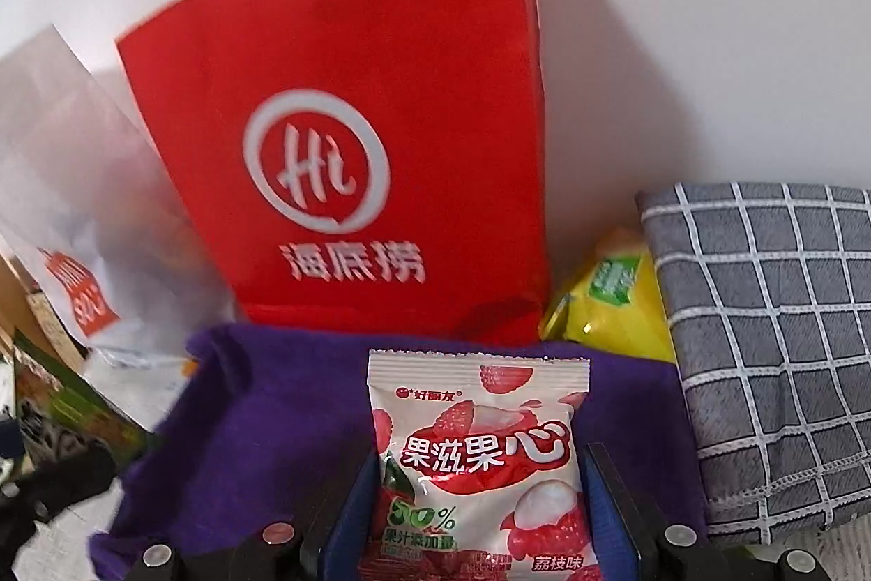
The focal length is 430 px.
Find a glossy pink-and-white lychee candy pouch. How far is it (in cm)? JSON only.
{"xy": [480, 466], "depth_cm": 10.4}
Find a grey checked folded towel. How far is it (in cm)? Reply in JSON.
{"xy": [819, 355], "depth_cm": 21.2}
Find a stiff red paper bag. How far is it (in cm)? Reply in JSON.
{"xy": [347, 111], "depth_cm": 17.2}
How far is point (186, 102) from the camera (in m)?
0.17
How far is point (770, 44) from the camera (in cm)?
18.8
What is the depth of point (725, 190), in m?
0.25
